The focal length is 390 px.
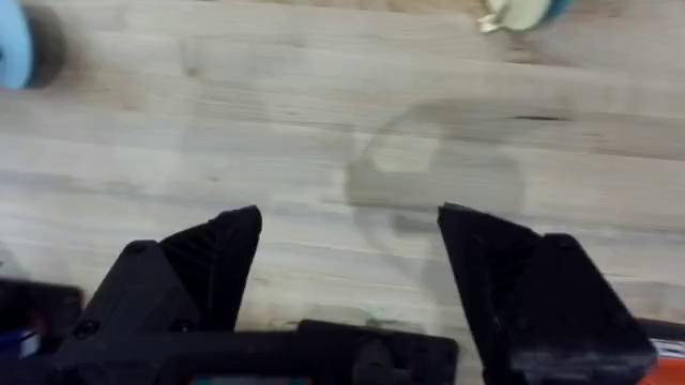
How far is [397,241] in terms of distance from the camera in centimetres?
47.5

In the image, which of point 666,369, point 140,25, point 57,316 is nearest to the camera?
point 666,369

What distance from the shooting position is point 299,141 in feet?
1.54

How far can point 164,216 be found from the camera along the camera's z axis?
19.66 inches

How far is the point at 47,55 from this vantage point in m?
0.48

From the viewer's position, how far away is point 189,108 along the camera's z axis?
0.48 m

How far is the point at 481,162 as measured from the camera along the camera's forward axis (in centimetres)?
45.3

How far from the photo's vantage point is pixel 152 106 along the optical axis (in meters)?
0.48

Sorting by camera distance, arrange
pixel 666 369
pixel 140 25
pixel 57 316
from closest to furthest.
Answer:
pixel 666 369
pixel 140 25
pixel 57 316

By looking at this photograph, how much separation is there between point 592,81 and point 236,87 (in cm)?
40.4

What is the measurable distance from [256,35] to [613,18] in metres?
0.40

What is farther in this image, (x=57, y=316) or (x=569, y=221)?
(x=57, y=316)

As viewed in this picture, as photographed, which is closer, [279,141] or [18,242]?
[279,141]

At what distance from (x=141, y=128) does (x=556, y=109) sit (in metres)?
0.49

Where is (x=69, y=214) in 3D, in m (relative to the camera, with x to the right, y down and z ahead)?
(-0.365, 0.036, 0.512)

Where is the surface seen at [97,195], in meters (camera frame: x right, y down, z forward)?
(-0.321, 0.011, 0.504)

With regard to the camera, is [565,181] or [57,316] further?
[57,316]

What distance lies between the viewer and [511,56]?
0.43 metres

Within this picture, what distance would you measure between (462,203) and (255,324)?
307 millimetres

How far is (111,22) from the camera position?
1.544 ft

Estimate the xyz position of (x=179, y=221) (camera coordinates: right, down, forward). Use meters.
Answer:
(-0.214, 0.045, 0.499)

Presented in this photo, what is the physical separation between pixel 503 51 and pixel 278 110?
0.866 ft
